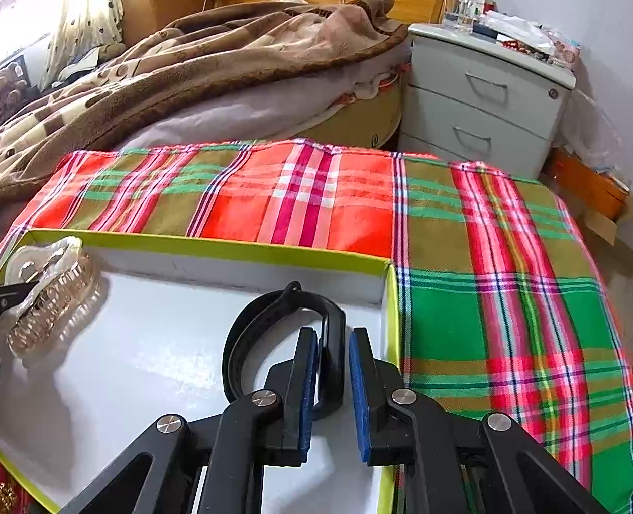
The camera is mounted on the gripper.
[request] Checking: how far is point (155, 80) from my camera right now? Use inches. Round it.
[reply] 16 inches
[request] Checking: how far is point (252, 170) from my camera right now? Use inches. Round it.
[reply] 9 inches
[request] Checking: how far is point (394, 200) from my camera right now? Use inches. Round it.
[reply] 8 inches
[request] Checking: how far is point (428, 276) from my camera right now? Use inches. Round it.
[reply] 7 inches
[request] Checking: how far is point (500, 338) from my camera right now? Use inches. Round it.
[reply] 6 inches
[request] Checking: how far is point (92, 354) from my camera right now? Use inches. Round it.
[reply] 5 inches
